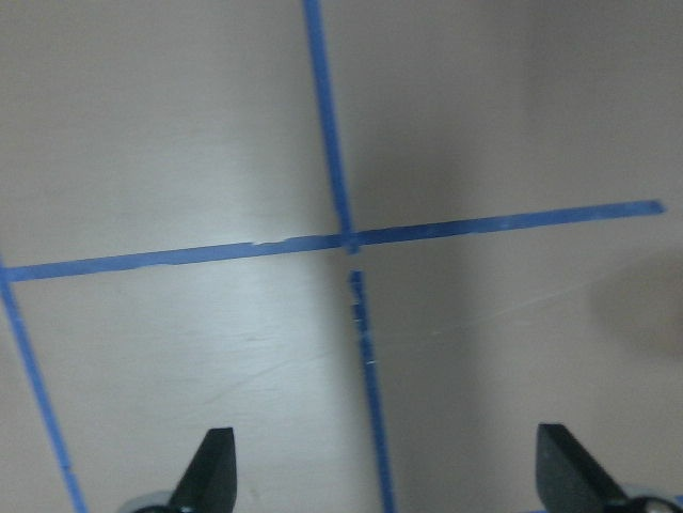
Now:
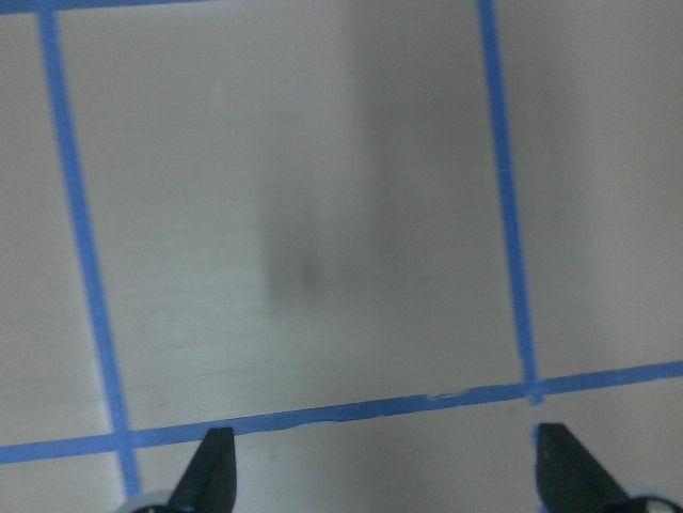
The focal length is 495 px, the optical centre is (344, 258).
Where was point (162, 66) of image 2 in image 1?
out of view
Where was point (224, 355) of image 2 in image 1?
out of view
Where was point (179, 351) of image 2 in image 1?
out of view
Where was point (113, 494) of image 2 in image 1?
out of view
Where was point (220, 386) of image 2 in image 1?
out of view
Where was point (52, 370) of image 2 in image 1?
out of view
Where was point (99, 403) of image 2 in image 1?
out of view
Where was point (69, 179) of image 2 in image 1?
out of view
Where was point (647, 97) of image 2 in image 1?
out of view
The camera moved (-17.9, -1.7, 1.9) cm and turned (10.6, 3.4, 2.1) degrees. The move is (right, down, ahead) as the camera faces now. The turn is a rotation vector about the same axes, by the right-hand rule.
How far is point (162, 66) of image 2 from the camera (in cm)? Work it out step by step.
Match in image 1: out of view, so can't triangulate
Depth by eye: about 26.8 cm
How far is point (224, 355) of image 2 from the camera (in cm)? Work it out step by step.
Match in image 1: out of view, so can't triangulate
Depth by eye: about 28.0 cm
